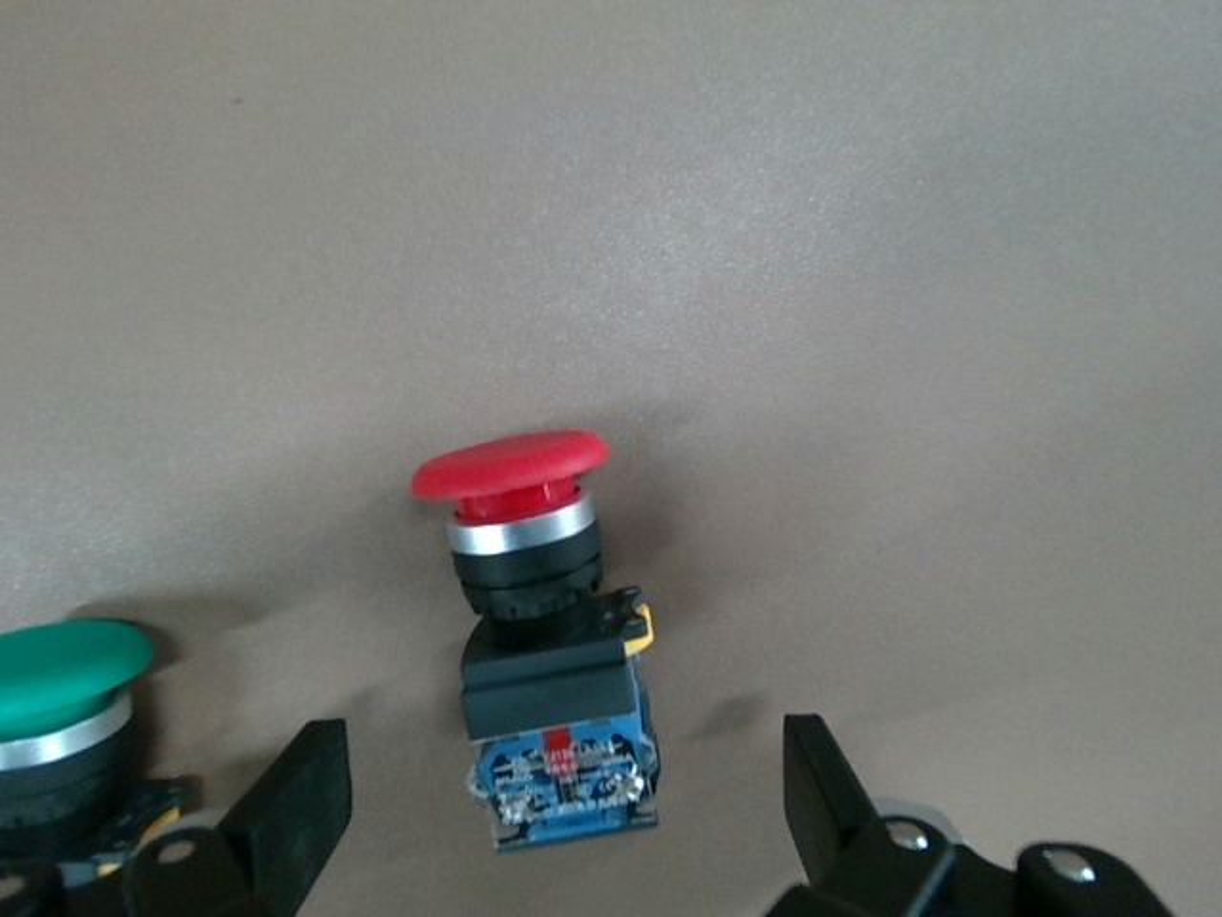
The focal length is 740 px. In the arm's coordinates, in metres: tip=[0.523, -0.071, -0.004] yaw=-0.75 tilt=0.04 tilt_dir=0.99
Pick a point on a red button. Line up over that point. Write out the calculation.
Red button: at (510, 478)
Going straight down, the gripper lands at: (566, 730)
Error right in the image ≈ -0.009 m
Error up in the image ≈ 0.058 m
Image right, in the arm's axes = (cos(yaw), sin(yaw)) = (cos(-0.75), sin(-0.75)) = (0.732, -0.682)
Image up, in the arm's axes = (-sin(yaw), cos(yaw)) = (0.682, 0.732)
Move = error right · image right + error up · image up = -0.009 · (0.732, -0.682) + 0.058 · (0.682, 0.732) = (0.033, 0.049) m
Goal = tip + move = (0.523, -0.071) + (0.033, 0.049) = (0.556, -0.022) m
Distance to move = √(0.033² + 0.049²) = 0.059 m
Lined up already (within 0.02 m)? 0.059 ≥ 0.02, so no
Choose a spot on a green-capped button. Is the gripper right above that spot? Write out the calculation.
Green-capped button: at (62, 669)
Going straight down, the gripper lands at: (566, 730)
Error right in the image ≈ -0.102 m
Error up in the image ≈ 0.020 m
Image right, in the arm's axes = (cos(yaw), sin(yaw)) = (cos(-0.75), sin(-0.75)) = (0.732, -0.682)
Image up, in the arm's axes = (-sin(yaw), cos(yaw)) = (0.682, 0.732)
Move = error right · image right + error up · image up = -0.102 · (0.732, -0.682) + 0.020 · (0.682, 0.732) = (-0.061, 0.084) m
Goal = tip + move = (0.523, -0.071) + (-0.061, 0.084) = (0.462, 0.013) m
Distance to move = √((-0.061)² + 0.084²) = 0.104 m
Lined up (within 0.02 m)? 0.104 ≥ 0.02, so no
